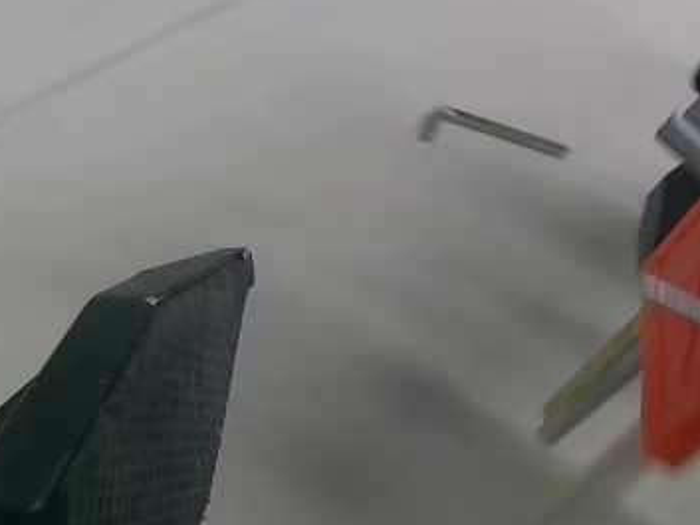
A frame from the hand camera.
How far into the scene is the loose hex key at <496, 133>, counting from the camera? (in cm) 34.3 cm.
Determine whether the surface at <655, 426> or the surface at <32, 399> is closer to the camera. The surface at <32, 399>.
From the surface at <175, 516>, how far is the loose hex key at <496, 133>? (in cm) 28.9 cm.
How far into the scene is the surface at <217, 371>, counting from the camera? (in cm) 9.2 cm.
How far away from the viewer does the surface at <175, 516> sit? (in cm) 7.9 cm.
At what distance from the camera does the surface at <236, 252> appear? (in cm) 10.2 cm.
